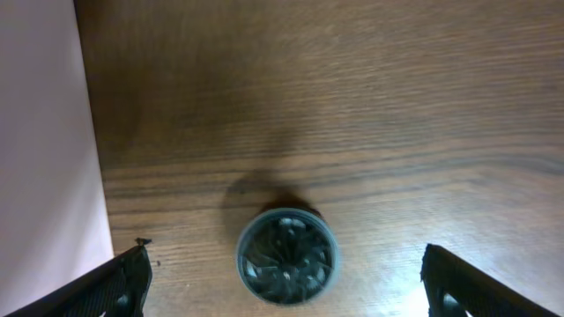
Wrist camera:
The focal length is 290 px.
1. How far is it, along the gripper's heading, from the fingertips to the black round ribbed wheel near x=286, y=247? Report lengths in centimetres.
~3.9 cm
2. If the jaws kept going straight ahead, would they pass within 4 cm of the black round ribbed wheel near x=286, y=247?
Yes
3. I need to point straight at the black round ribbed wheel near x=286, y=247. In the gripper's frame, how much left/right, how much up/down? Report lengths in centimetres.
0.4 cm to the right; 2.9 cm down
